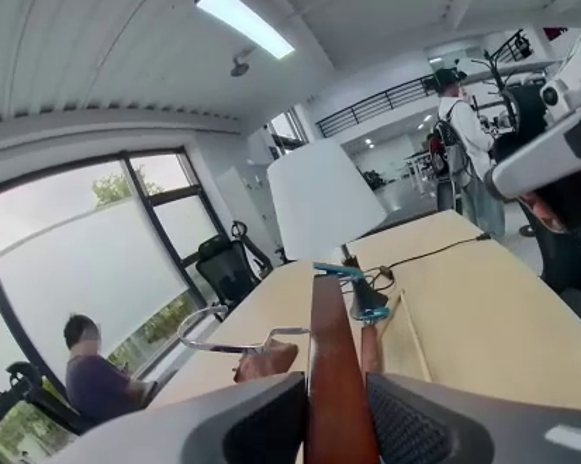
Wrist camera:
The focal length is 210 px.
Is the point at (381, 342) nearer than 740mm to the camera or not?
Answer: yes
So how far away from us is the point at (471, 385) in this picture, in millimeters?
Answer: 157
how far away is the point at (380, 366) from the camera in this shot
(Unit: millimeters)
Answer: 266
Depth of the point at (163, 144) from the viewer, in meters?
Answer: 2.653
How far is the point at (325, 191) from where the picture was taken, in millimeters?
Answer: 329
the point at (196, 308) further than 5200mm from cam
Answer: no
